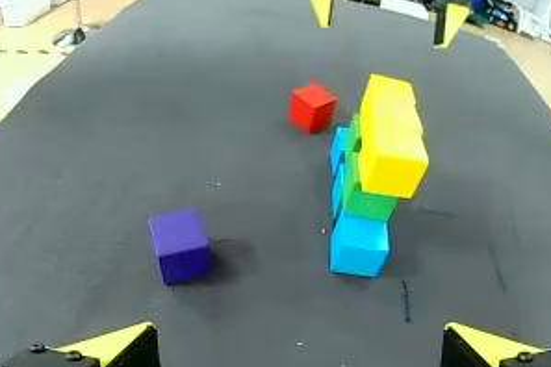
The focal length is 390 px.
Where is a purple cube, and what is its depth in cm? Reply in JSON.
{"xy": [182, 243], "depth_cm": 20.9}
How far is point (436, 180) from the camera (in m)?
0.340
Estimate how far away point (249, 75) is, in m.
0.412
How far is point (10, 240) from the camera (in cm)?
21.2
